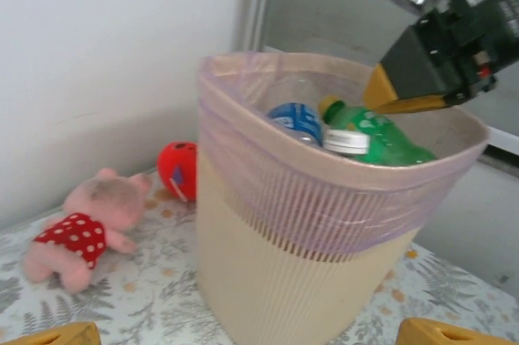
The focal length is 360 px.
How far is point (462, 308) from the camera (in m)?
0.56
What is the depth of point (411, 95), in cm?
29.8
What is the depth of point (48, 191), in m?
0.62
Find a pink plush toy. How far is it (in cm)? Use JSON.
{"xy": [81, 236], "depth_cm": 46.7}
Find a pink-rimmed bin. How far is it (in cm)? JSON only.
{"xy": [272, 287], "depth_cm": 34.0}
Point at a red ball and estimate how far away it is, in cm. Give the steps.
Location: (178, 168)
Opposite edges: (176, 197), (177, 141)
Apparent size = √((177 - 176)² + (197 - 141)²) = 56 px
Real size ≈ 9.8 cm
Distance from the camera = focal length × real size / apparent size = 360 × 9.8 / 56 = 63.0 cm
